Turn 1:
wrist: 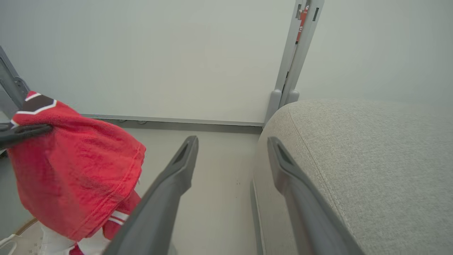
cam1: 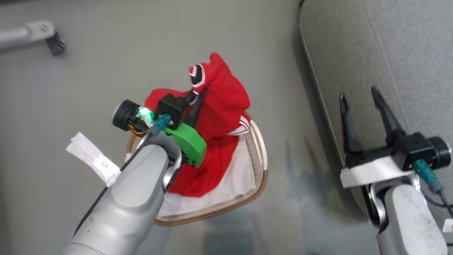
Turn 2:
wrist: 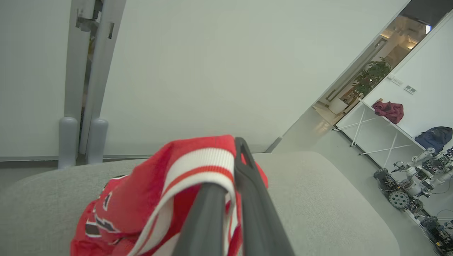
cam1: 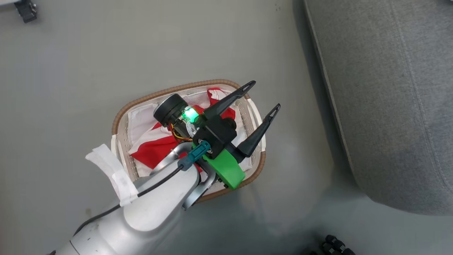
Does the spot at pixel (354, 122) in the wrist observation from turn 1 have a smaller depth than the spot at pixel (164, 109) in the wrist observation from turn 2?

Yep.

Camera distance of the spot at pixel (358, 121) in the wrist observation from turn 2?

301.0 centimetres.

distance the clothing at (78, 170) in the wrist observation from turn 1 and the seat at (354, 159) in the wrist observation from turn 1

35.8 centimetres.

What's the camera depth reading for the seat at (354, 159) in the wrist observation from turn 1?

23.9 centimetres.

